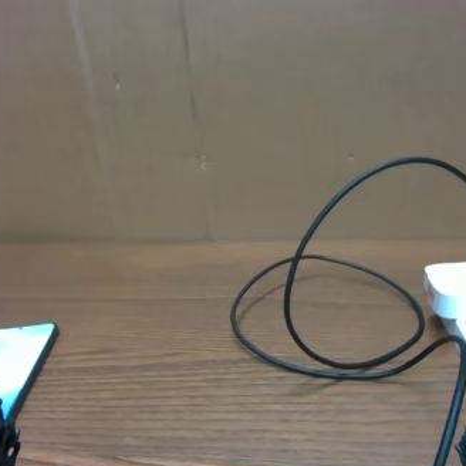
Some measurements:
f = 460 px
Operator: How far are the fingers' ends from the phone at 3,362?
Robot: 0.400 m
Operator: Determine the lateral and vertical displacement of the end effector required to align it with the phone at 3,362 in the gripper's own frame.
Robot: left: 0.225 m; down: 0.194 m
